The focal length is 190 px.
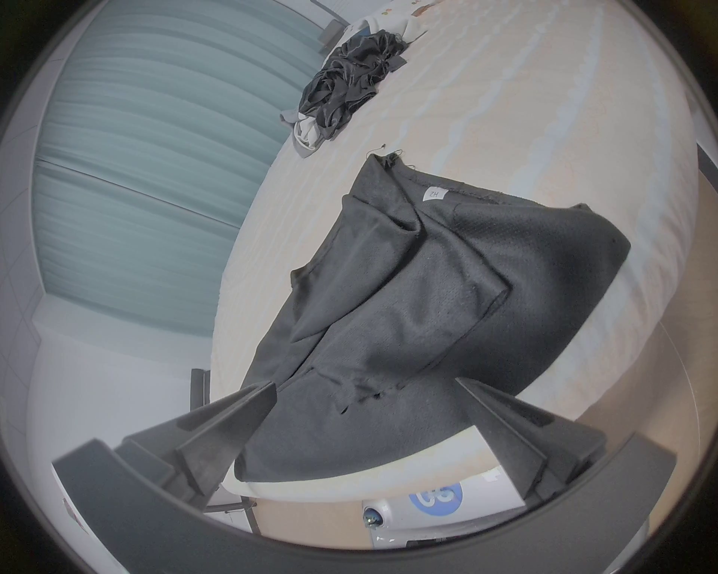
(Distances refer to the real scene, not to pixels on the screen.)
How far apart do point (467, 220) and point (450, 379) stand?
86mm

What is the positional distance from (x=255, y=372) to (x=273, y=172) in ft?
2.96

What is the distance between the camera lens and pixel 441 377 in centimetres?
9.1

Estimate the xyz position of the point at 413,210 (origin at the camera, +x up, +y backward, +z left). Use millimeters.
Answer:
(55, -129, -39)

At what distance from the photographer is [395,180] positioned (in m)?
0.16

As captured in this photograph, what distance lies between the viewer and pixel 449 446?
3.45 inches

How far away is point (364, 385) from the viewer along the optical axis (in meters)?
0.12

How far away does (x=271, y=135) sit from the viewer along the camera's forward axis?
1.13 meters

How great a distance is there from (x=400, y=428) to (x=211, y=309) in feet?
8.30

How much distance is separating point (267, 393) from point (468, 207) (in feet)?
0.47

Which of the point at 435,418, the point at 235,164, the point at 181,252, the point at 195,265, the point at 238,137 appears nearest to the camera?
the point at 435,418

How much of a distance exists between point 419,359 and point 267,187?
0.96m

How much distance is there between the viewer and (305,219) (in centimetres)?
30.7

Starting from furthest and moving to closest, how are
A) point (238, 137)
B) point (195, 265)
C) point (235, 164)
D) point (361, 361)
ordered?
point (195, 265), point (235, 164), point (238, 137), point (361, 361)

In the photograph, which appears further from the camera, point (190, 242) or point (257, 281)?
point (190, 242)

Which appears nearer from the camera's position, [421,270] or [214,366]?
[421,270]

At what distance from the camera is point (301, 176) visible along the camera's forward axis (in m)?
0.41

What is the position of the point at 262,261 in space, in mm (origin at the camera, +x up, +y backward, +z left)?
(68, -454, 242)

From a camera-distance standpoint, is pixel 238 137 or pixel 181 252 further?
pixel 181 252

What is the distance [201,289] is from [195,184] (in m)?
1.09

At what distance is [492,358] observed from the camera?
0.08 metres

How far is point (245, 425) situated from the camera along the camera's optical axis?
6.2cm

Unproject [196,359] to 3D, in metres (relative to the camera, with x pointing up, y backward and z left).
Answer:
(-0.876, -1.861, 1.998)
